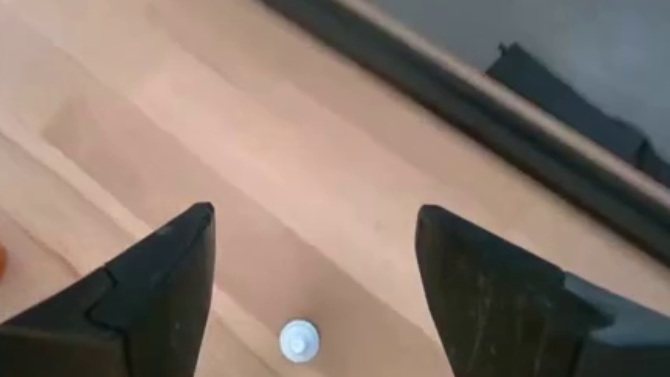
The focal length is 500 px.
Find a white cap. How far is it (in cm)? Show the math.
Pixel: (300, 335)
Endpoints: (299, 320), (299, 362)
Size in pixels = 362 - 320 = 42 px
Actual size ≈ 1.9 cm
Depth = focal length · actual size / size in pixels = 500 · 1.9 / 42 = 22.6 cm
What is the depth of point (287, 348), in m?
0.240
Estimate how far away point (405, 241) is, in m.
0.252
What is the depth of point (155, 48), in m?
0.300
